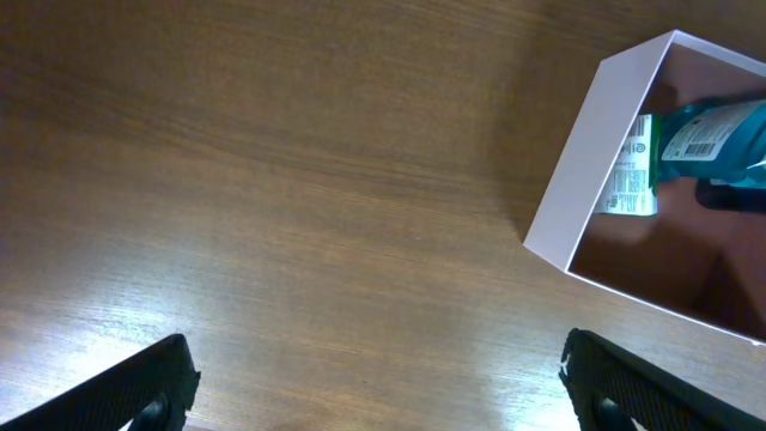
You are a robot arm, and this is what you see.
remaining stroke from the gripper tips to the blue mouthwash bottle located at 713,137 = 22.2 cm
end effector lateral offset to the blue mouthwash bottle located at 713,137 = right 25.3 cm
